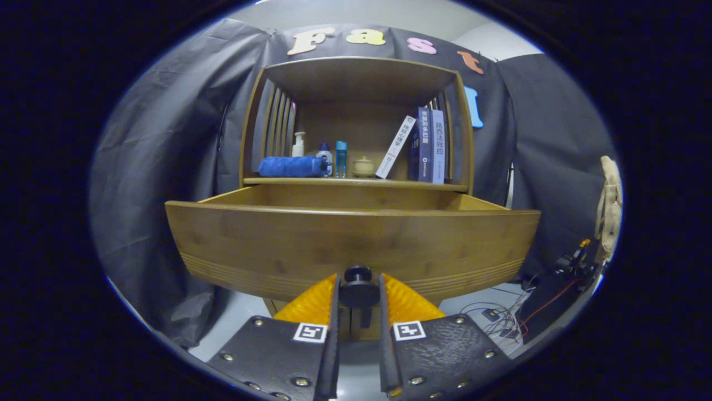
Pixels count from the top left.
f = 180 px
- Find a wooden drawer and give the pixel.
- (x=350, y=239)
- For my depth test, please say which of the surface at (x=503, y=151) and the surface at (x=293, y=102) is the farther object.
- The surface at (x=503, y=151)
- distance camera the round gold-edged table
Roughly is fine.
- I can't see the round gold-edged table here.
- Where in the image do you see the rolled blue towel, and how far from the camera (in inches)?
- (x=292, y=165), 16 in
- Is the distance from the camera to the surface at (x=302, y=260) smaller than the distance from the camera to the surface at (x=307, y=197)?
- Yes
